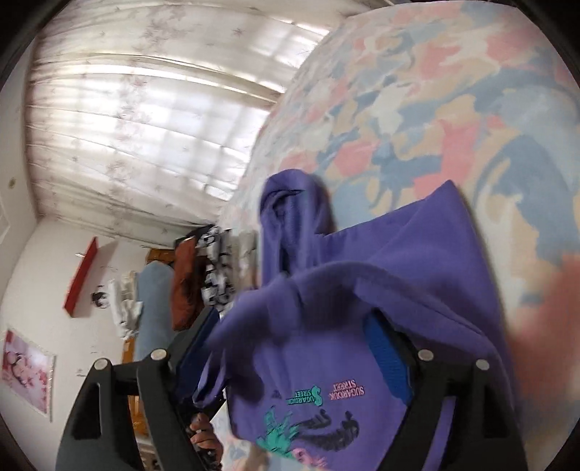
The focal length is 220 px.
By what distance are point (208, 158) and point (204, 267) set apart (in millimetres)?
978

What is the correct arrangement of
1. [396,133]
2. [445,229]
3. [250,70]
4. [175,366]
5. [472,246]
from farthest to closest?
[250,70], [396,133], [445,229], [472,246], [175,366]

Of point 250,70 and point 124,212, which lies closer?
point 250,70

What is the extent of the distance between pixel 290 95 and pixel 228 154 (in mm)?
623

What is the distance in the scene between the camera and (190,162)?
49.14 inches

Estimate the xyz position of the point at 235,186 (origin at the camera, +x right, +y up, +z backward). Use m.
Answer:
(-0.381, 0.432, -1.463)

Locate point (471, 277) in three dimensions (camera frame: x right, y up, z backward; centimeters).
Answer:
(13.8, -2.2, -12.8)

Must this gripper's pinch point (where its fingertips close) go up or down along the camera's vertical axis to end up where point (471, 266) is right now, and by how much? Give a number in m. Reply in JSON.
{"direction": "up", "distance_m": 0.023}

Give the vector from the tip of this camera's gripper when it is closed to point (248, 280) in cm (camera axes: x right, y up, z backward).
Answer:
(-11.2, -4.7, -44.6)

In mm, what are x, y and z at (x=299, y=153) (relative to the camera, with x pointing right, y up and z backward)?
(22, 250, -540)

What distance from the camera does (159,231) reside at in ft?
5.197

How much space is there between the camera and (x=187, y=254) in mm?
571

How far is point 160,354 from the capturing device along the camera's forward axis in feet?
0.223

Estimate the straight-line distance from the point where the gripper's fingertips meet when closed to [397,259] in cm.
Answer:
12.4

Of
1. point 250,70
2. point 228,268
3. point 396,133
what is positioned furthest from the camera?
point 250,70

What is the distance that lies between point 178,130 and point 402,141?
1.272 meters

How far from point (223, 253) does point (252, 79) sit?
96.9 cm

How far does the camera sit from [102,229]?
143.0 cm

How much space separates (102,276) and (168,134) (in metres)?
1.314

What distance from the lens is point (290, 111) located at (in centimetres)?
71.8

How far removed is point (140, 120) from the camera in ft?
3.007

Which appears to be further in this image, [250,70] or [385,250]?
[250,70]

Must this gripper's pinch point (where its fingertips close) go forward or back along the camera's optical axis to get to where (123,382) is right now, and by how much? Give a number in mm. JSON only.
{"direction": "back", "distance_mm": 77}

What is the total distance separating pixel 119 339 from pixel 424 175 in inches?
76.27

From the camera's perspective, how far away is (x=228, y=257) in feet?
1.919

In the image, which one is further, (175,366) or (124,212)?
(124,212)

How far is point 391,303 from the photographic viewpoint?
0.108 m
